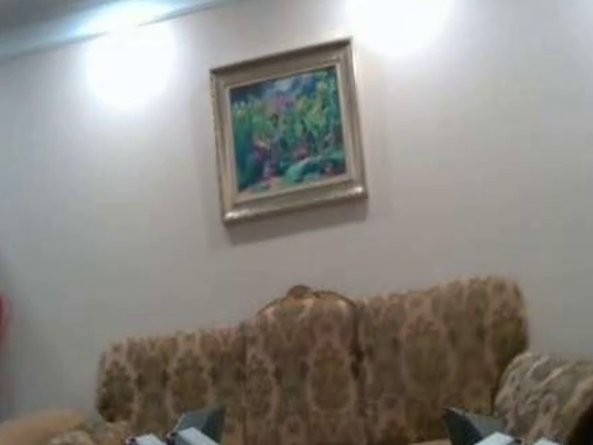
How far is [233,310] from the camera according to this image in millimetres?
2438

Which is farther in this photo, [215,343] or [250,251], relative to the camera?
[250,251]

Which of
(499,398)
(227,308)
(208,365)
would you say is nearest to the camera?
(499,398)

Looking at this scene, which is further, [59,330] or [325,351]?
[59,330]

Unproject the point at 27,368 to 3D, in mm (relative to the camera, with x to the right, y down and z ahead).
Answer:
(-1565, 637, 2541)

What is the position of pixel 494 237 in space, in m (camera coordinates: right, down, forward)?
(1.046, 0.061, 2.318)

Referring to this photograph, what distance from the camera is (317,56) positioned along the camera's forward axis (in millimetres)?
2503

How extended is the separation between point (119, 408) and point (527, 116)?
2367mm

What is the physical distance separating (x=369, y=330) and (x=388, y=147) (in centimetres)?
80.6

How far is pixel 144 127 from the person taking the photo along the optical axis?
2619 millimetres

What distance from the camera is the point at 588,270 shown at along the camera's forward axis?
7.343 ft

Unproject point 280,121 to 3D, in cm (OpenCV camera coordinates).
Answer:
(-8.9, -41.5, 250.9)

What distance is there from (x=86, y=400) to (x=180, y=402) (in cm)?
78.1

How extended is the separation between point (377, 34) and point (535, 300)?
1363mm

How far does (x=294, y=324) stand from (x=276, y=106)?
37.32 inches

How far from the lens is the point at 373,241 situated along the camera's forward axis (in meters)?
2.397

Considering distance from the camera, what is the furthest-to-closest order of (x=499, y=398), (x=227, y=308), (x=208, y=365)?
1. (x=227, y=308)
2. (x=208, y=365)
3. (x=499, y=398)

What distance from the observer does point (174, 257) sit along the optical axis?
2.516m

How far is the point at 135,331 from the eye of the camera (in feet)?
8.156

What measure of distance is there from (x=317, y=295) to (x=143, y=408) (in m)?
0.937

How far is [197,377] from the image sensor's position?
2089mm

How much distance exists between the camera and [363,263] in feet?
7.843

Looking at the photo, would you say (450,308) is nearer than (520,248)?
Yes
